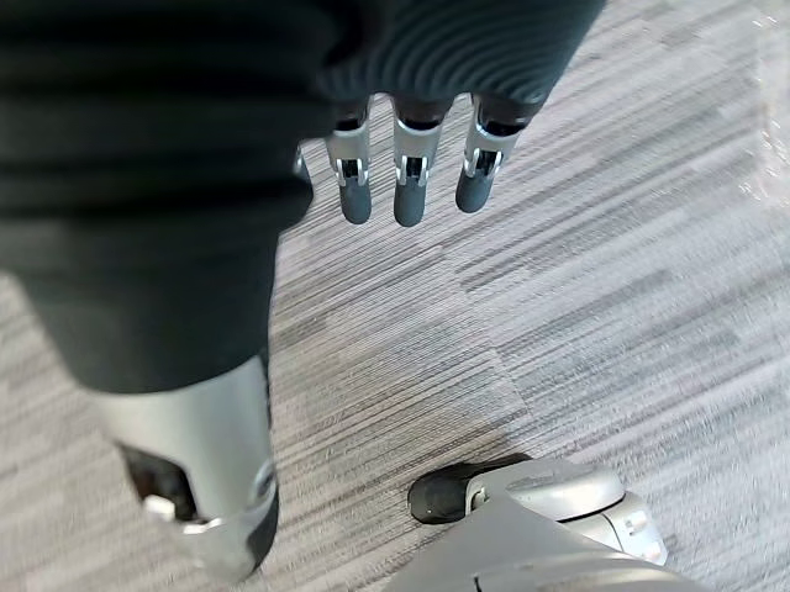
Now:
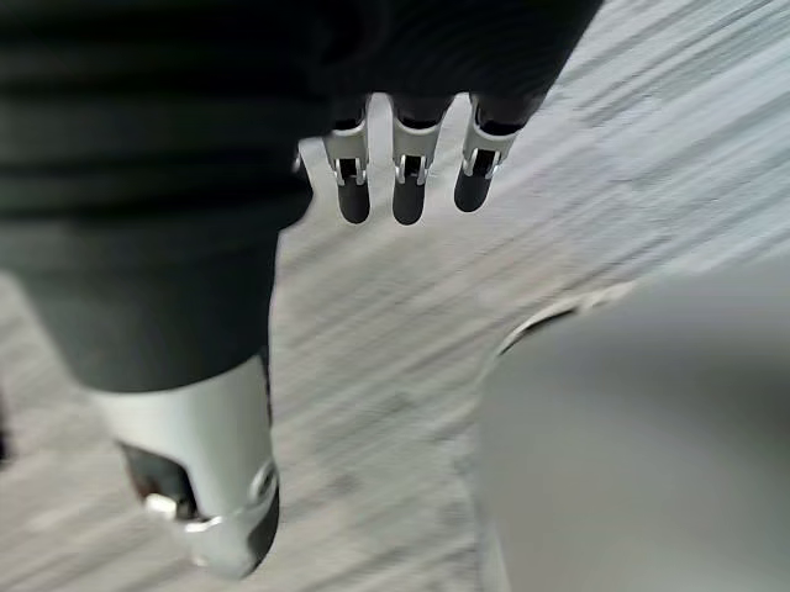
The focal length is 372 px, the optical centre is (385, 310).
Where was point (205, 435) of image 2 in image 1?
on the gripper
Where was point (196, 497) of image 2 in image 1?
on the gripper
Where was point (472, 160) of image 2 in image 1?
on the gripper
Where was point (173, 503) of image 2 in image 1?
on the gripper
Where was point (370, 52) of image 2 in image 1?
on the gripper
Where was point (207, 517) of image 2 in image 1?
on the gripper
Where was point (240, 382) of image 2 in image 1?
on the gripper
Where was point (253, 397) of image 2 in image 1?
on the gripper
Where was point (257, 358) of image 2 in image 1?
on the gripper
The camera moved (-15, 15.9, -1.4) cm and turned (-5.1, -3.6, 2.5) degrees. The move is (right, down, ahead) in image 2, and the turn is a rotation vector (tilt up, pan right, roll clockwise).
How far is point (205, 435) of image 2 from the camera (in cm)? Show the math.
In image 1: it moves with the camera, so can't triangulate
Estimated depth ≈ 6.4 cm
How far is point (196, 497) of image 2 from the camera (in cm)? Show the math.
In image 1: it moves with the camera, so can't triangulate
Estimated depth ≈ 6.8 cm
